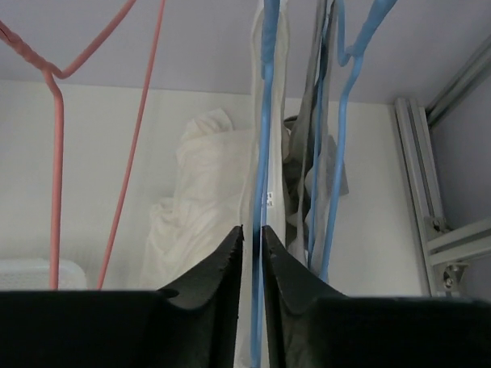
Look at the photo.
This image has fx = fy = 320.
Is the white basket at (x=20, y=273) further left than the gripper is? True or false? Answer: True
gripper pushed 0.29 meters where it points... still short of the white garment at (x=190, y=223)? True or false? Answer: False
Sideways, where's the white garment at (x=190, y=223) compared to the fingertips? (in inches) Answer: 4.1 inches to the left
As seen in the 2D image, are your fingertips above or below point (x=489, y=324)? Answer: Above
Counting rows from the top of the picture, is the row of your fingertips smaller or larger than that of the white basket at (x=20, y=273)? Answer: Smaller
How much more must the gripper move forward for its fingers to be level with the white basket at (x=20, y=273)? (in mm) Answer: About 100 millimeters
